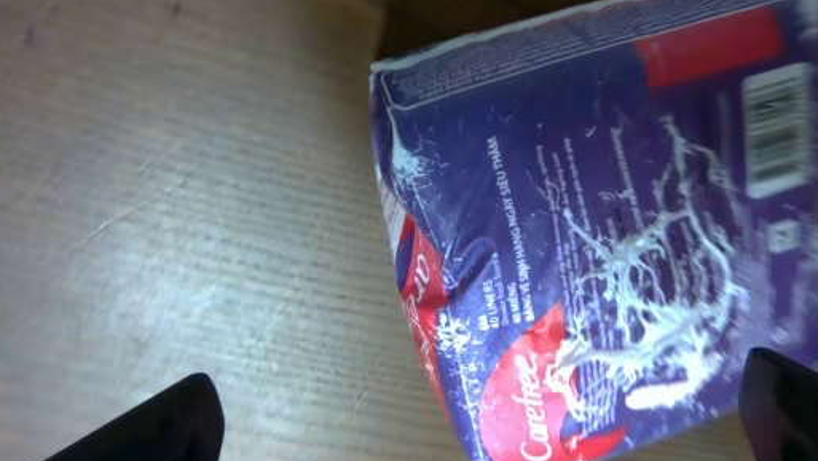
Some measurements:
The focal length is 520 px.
finger-to-purple pack @ x=600, y=134 gap: 3 inches
